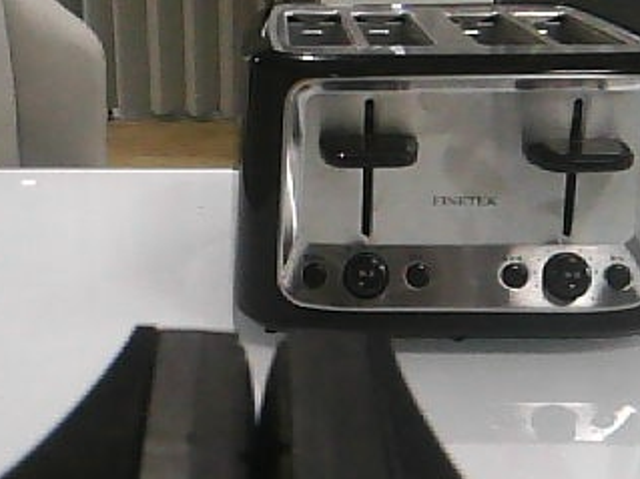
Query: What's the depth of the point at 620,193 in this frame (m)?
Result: The camera is 0.566 meters from the point at 620,193.
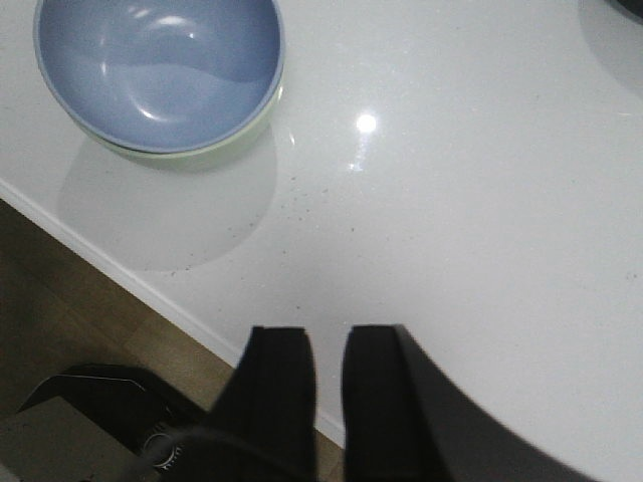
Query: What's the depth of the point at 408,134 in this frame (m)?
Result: The camera is 0.344 meters from the point at 408,134.
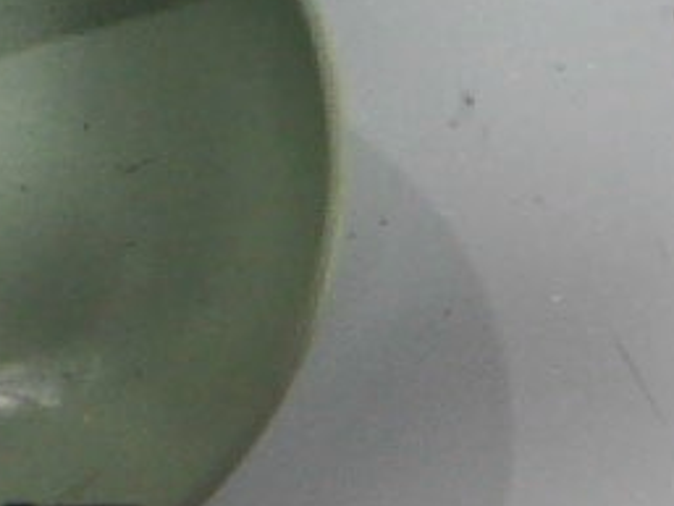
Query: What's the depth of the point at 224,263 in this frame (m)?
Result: The camera is 0.242 meters from the point at 224,263.
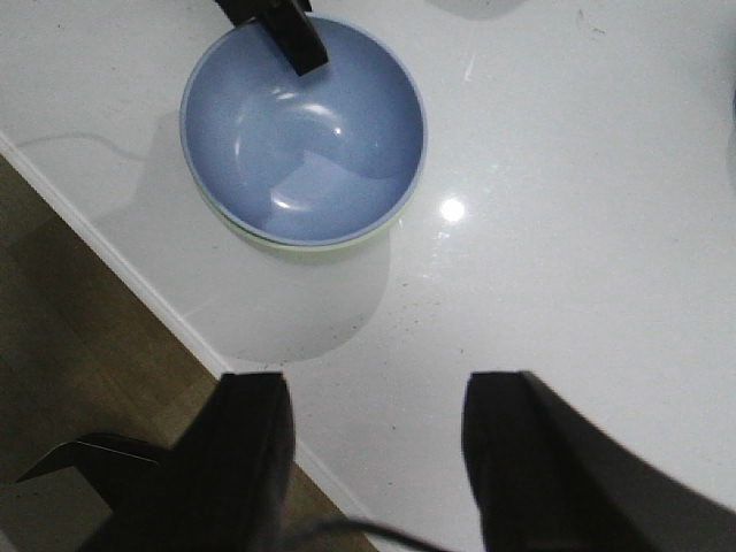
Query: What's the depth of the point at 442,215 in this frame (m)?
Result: The camera is 0.378 meters from the point at 442,215.
